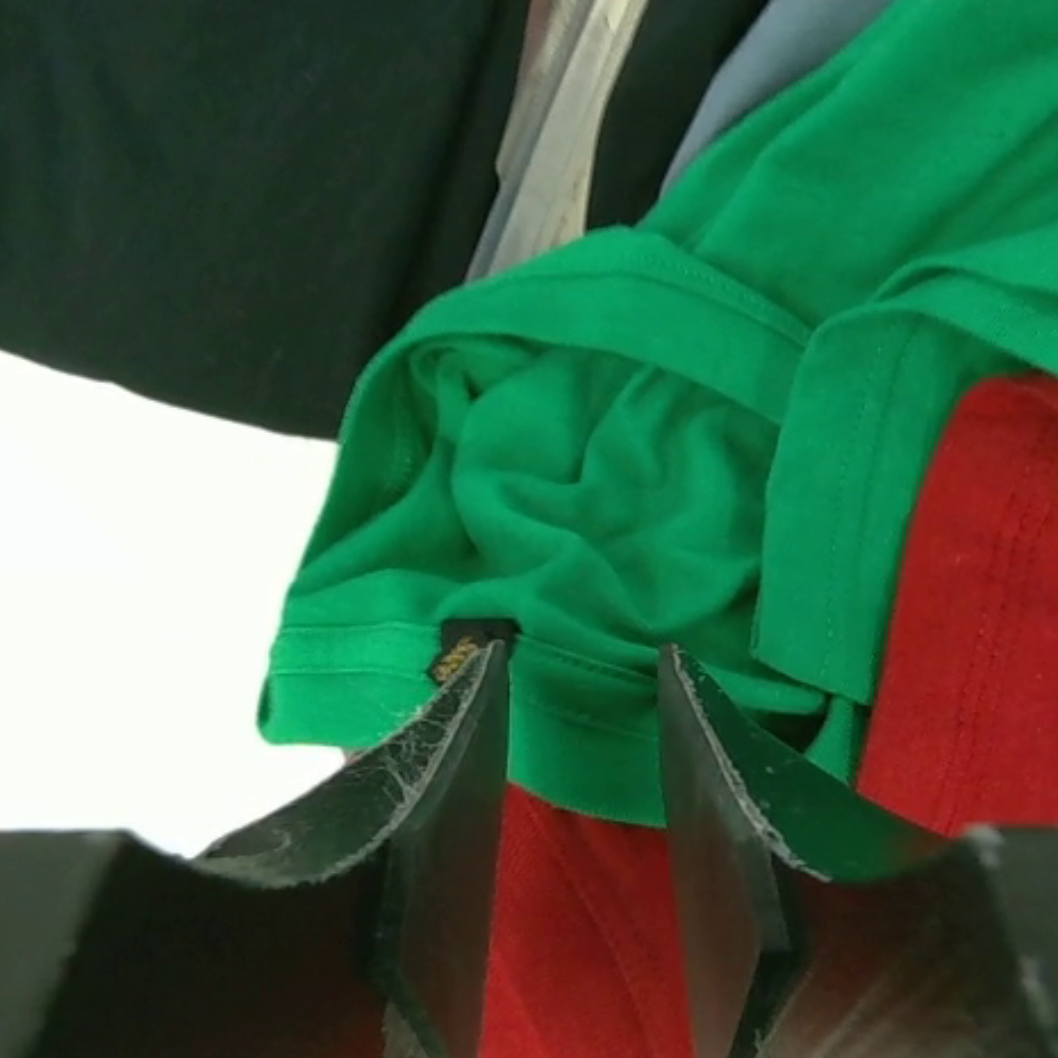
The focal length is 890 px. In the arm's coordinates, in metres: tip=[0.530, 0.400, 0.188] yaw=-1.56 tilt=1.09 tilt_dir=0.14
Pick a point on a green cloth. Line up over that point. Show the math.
Green cloth: pixel (649, 437)
Going straight down, the gripper lands at: (603, 678)
Gap right in the image ≈ 0.005 m
Gap up in the image ≈ 0.056 m
Image right, in the arm's axes = (cos(yaw), sin(yaw)) = (cos(-1.56), sin(-1.56)) = (0.011, -1.000)
Image up, in the arm's axes = (-sin(yaw), cos(yaw)) = (1.000, 0.011)
Move = gap right × image right + gap up × image up = 0.005 × (0.011, -1.000) + 0.056 × (1.000, 0.011) = (0.056, -0.004) m
Goal = tip + move = (0.530, 0.400) + (0.056, -0.004) = (0.586, 0.396) m
Length of the move = √(0.056² + (-0.004)²) = 0.056 m
Lined up already (within 0.02 m)? 0.056 ≥ 0.02, so no
